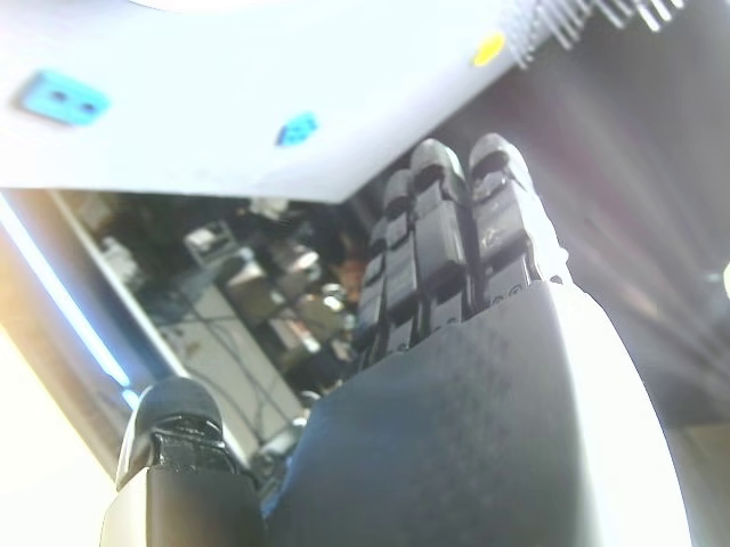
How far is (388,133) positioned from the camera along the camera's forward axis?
0.651 meters

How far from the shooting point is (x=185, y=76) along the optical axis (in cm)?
26.5

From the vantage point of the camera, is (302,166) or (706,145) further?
(706,145)

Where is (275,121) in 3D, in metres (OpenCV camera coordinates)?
(-0.119, -0.177, 0.390)

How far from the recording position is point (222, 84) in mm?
297

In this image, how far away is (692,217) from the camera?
0.797 m

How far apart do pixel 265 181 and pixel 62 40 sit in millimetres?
305

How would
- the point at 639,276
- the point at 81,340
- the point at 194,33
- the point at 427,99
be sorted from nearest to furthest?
the point at 194,33 → the point at 81,340 → the point at 427,99 → the point at 639,276

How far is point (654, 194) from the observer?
2.643 ft

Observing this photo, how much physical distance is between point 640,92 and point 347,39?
26.95 inches

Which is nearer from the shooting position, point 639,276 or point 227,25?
point 227,25

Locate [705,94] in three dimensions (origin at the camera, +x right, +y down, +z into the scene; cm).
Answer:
(60.0, -37.7, 69.9)

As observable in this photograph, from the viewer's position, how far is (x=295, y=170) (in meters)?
0.529

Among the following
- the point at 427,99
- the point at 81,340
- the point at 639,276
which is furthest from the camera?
the point at 639,276

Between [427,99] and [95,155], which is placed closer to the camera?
[95,155]

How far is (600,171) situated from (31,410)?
103.1 centimetres

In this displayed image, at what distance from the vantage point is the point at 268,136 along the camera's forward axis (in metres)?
0.405

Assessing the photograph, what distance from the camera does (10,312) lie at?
396mm

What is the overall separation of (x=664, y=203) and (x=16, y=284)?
1.094m

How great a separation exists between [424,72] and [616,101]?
48.5 centimetres

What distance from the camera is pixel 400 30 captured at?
15.26 inches

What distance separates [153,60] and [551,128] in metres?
0.793

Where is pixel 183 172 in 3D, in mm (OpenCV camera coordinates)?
(-201, -115, 363)
